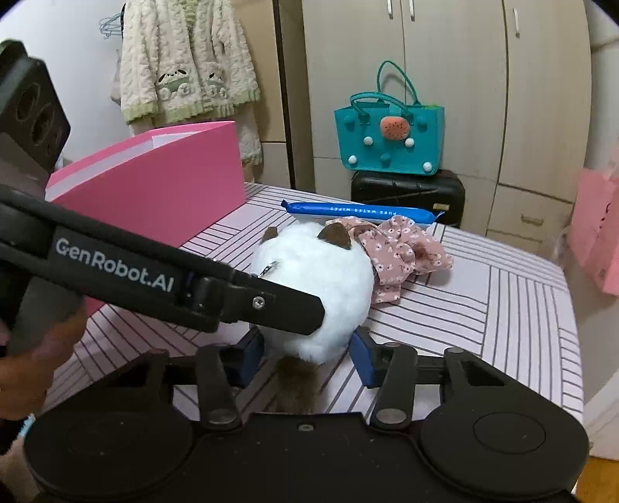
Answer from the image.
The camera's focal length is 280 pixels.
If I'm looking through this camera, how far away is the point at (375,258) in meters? Approximately 0.183 m.
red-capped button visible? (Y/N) N.
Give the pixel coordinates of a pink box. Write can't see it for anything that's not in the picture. (162,181)
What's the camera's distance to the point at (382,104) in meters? Approximately 0.777 m.
